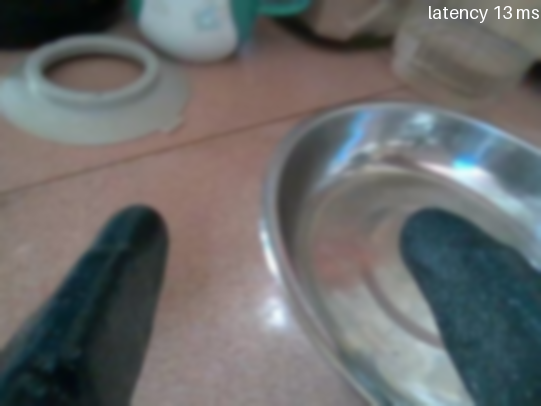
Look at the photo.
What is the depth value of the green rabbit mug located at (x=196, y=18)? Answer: I'd say 21.0 cm.
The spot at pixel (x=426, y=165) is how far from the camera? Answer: Around 21.3 cm.
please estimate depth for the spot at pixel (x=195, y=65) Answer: 24.5 cm, roughly.
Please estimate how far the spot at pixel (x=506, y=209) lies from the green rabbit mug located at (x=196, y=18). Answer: 20.1 cm or so.
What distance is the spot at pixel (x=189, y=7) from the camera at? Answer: Roughly 20.5 cm from the viewpoint.
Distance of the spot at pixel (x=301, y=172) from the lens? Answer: 18.2 cm from the camera.
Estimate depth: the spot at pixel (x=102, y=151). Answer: The camera is 18.4 cm from the spot at pixel (x=102, y=151).
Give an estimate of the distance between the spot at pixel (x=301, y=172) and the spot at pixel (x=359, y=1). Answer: Around 14.7 cm.
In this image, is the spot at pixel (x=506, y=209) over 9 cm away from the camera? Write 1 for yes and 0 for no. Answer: 1
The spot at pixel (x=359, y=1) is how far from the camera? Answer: Approximately 25.2 cm.
